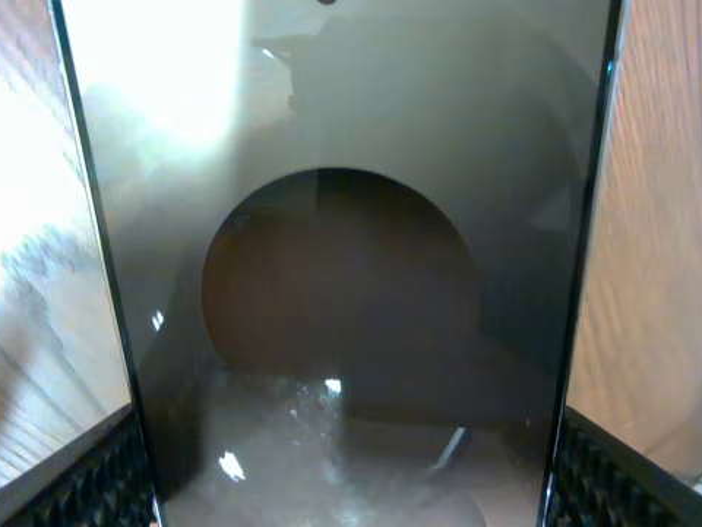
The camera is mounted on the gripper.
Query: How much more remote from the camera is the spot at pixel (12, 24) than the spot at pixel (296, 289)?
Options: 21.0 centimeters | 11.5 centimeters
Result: 11.5 centimeters
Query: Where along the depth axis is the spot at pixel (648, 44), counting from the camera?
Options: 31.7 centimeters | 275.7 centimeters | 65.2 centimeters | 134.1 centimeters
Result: 31.7 centimeters
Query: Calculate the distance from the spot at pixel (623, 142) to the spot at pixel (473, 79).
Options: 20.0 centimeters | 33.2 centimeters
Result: 33.2 centimeters
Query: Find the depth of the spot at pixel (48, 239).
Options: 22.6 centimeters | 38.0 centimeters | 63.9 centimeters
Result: 22.6 centimeters
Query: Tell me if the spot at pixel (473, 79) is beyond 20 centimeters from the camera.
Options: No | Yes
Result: No
